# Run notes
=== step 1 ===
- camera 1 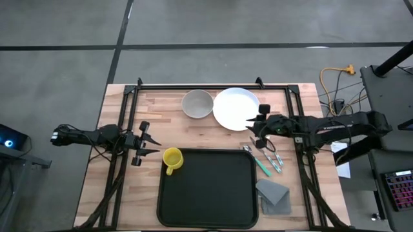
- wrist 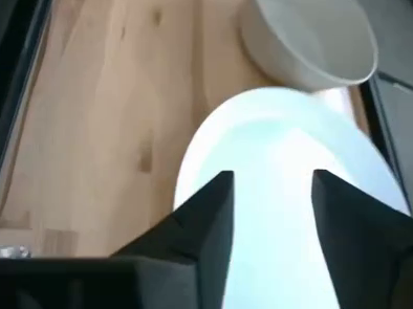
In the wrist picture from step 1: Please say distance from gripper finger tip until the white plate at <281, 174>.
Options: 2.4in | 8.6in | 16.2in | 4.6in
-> 8.6in
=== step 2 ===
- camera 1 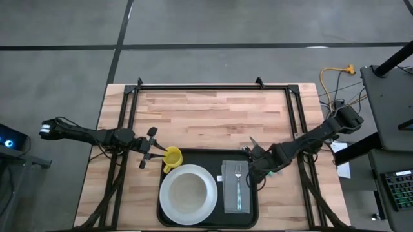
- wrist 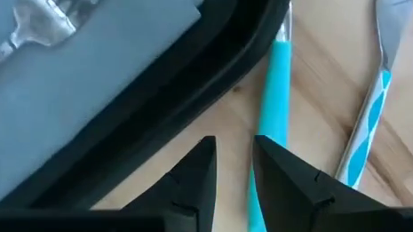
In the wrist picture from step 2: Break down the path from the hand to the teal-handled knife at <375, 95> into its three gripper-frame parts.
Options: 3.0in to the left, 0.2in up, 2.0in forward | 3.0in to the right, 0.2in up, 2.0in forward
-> 3.0in to the right, 0.2in up, 2.0in forward
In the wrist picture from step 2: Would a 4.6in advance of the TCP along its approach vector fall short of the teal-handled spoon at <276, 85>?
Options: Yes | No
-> No
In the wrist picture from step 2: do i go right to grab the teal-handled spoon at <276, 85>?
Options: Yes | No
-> Yes
